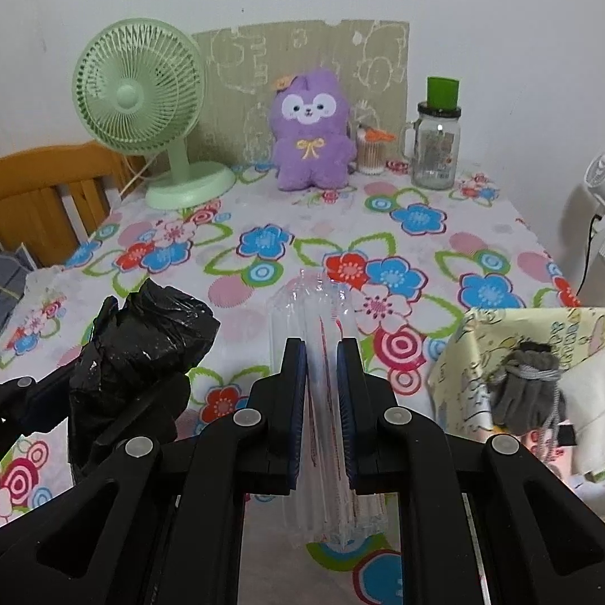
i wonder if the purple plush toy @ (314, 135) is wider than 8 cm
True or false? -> true
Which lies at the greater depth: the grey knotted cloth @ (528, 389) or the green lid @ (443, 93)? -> the green lid
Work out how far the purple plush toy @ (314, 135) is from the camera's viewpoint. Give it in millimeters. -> 533 mm
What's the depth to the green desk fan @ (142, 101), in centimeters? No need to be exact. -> 40 cm
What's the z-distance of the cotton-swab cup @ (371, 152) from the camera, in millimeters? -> 588 mm
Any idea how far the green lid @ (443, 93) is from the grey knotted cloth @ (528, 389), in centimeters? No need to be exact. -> 45 cm
